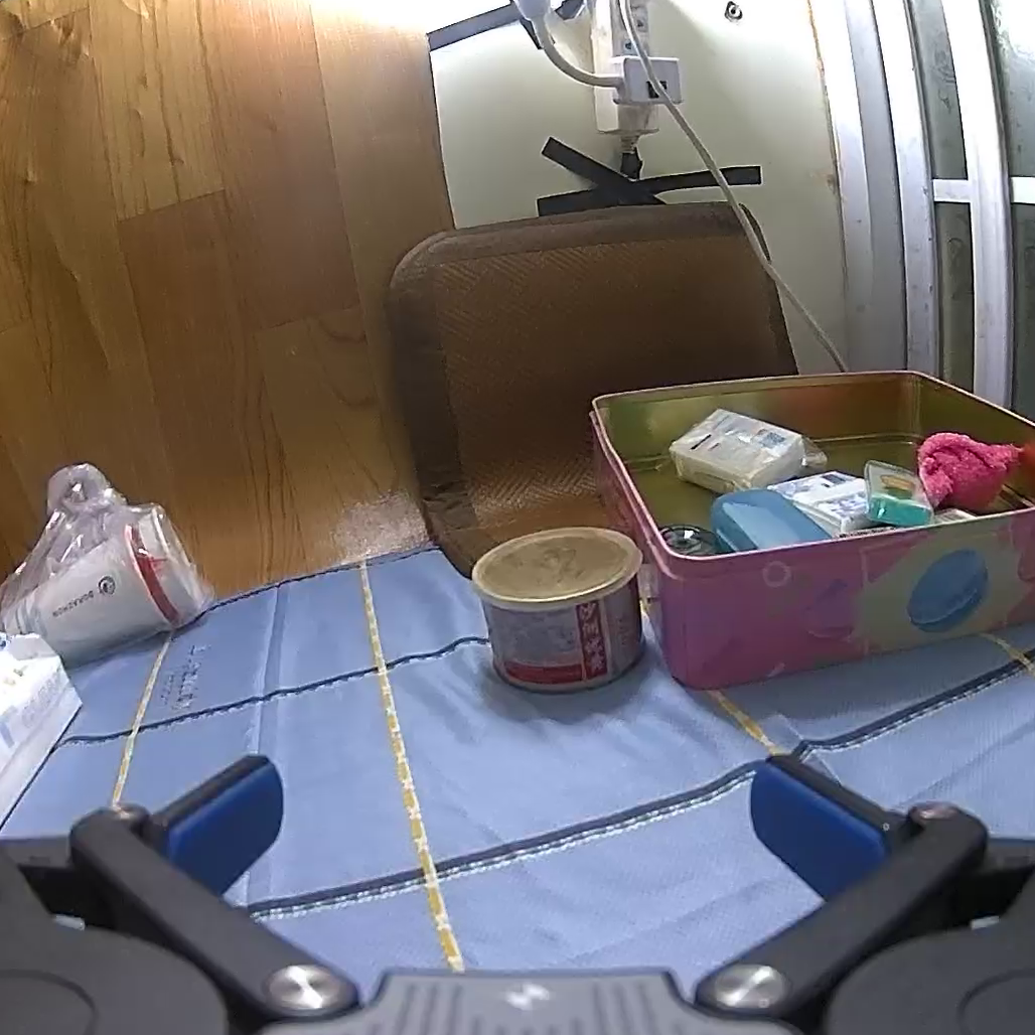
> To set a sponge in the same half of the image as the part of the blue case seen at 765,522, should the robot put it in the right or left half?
right
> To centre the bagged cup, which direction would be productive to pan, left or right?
left
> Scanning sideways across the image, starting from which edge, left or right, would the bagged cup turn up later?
right
